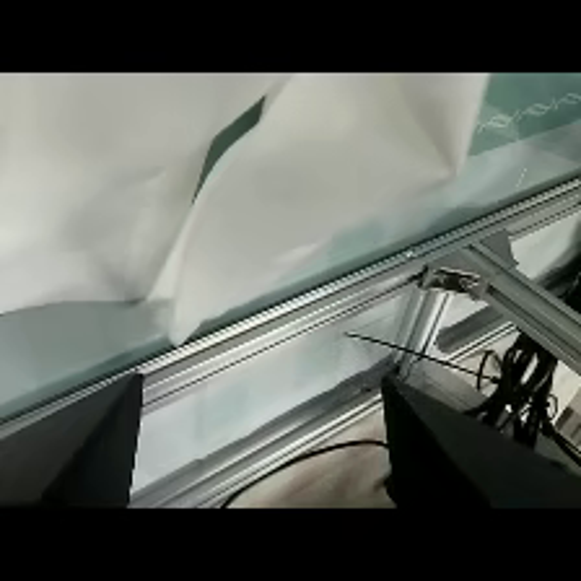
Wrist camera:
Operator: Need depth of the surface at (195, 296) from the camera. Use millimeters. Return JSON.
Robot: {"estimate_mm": 288}
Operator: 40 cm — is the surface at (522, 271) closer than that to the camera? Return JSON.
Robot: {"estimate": false}
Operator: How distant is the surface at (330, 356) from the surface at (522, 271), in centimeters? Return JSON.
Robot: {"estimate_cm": 21.3}
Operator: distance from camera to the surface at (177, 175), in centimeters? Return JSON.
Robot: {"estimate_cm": 23.8}
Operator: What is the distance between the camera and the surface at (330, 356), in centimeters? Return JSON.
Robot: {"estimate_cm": 40.8}
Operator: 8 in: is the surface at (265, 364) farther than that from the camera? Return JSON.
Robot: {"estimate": true}
